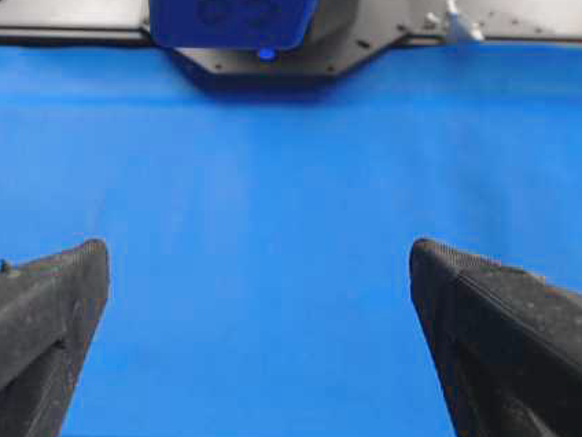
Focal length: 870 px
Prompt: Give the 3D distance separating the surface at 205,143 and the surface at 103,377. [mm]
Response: around 192 mm

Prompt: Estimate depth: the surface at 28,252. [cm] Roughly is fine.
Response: around 52 cm

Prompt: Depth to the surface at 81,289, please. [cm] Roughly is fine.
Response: around 15 cm

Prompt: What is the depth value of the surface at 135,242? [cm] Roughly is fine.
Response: around 52 cm

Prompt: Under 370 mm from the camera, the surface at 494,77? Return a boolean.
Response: false

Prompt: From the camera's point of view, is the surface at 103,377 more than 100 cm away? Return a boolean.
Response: false

